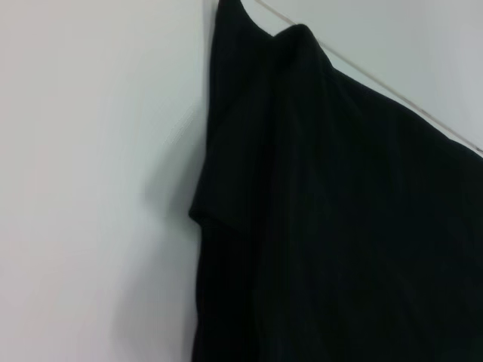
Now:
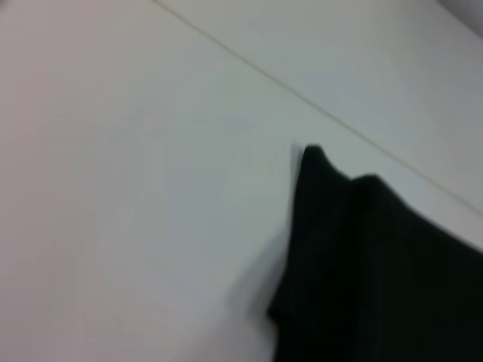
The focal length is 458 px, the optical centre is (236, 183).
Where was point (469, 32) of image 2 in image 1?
out of view
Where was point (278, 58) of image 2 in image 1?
out of view
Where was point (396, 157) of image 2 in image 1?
out of view
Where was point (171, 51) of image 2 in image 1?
out of view
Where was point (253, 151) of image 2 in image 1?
out of view
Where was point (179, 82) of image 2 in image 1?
out of view
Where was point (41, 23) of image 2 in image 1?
out of view
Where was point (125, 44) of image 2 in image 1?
out of view
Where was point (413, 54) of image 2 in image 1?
out of view
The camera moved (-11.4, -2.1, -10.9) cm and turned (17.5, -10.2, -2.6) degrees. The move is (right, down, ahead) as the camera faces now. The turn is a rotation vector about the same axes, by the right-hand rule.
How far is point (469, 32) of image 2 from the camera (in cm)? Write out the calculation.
In image 1: out of view, so can't triangulate
Depth ≈ 87.9 cm
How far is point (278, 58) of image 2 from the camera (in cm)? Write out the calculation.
In image 1: out of view, so can't triangulate
Depth ≈ 39.4 cm
